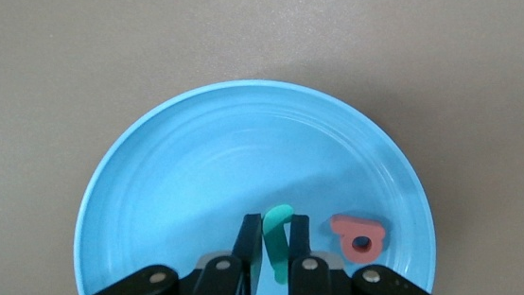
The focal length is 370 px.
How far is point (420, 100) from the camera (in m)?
0.220
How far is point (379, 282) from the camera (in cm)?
10.6
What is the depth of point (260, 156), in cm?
21.6
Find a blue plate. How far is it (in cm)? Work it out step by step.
Pixel: (226, 150)
Edge pixels: (86, 190), (420, 184)
Apparent size = √((420 − 86)² + (190 − 184)²) = 334 px
True size ≈ 18.0 cm
Depth = focal length × true size ÷ apparent size = 370 × 18.0 ÷ 334 = 19.9 cm
